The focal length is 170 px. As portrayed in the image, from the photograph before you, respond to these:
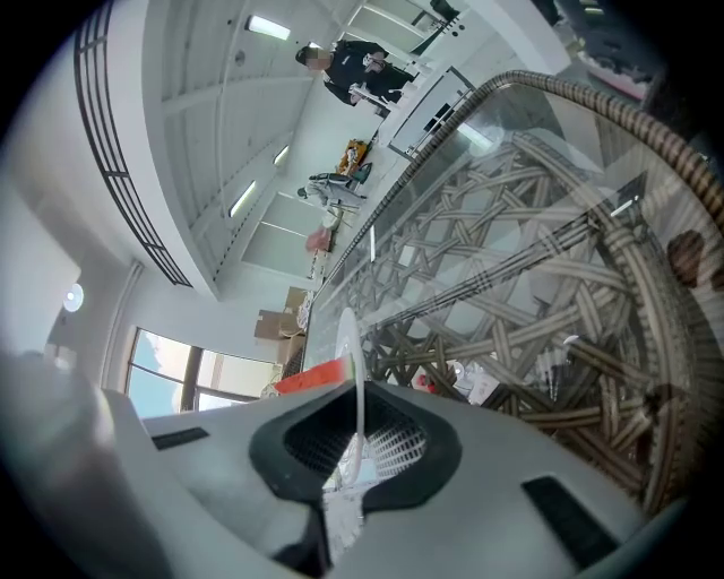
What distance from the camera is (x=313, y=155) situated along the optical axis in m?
4.313

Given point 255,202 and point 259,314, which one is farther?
point 255,202

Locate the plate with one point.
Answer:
(346,351)

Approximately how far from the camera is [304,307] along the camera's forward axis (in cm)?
170.3

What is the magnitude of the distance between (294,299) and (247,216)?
273.8cm

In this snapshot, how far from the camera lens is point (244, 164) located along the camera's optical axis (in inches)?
102.26

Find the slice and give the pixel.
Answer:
(308,377)

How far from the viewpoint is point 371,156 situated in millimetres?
3711

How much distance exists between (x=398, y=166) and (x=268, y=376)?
4582mm

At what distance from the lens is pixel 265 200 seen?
4426 mm

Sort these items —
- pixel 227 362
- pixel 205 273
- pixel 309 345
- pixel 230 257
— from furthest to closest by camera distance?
pixel 230 257 → pixel 227 362 → pixel 205 273 → pixel 309 345

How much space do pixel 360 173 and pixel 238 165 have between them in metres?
2.640

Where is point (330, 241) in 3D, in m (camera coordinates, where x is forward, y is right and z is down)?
(4.772, -0.903, -1.500)

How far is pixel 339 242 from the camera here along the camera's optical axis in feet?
13.610

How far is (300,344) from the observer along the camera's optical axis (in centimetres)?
298.1

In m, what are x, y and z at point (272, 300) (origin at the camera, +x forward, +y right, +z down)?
(3.672, -2.071, 0.157)

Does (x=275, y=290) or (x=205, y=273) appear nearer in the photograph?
(x=205, y=273)

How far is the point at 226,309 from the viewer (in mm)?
3099

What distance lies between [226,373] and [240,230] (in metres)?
3.501
